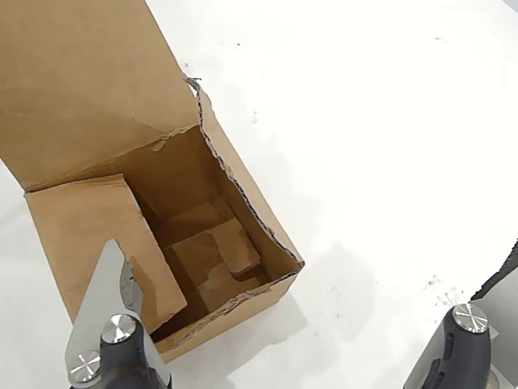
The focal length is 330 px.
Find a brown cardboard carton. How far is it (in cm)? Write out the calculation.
Position in the image: (60, 63)
Edge pixels: (4, 162), (176, 63)
Apparent size = √((176 − 4)² + (162 − 63)²) = 198 px
Real size ≈ 7.9 cm
Depth = focal length × real size ÷ apparent size = 330 × 7.9 ÷ 198 = 13.2 cm
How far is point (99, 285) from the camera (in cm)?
10.1
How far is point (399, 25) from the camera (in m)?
0.332
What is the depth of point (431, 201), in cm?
24.6
